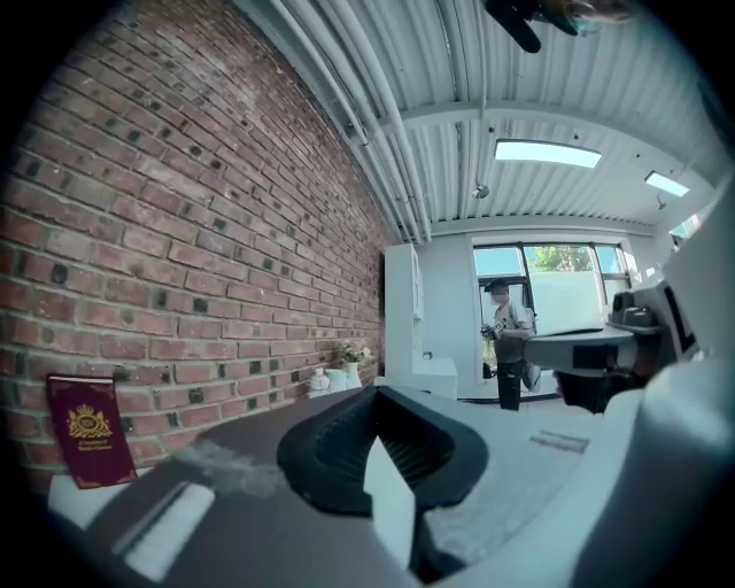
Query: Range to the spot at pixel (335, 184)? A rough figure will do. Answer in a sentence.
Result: I'd estimate 98 centimetres.
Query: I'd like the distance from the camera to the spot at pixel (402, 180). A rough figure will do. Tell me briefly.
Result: Somewhere near 163 centimetres.
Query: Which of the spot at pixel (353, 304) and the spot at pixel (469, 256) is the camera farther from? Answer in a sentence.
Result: The spot at pixel (469, 256) lies farther out.
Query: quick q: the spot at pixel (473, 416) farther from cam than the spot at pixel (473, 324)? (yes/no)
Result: No
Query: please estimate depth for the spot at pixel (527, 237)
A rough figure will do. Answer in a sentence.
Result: It's about 227 centimetres away.
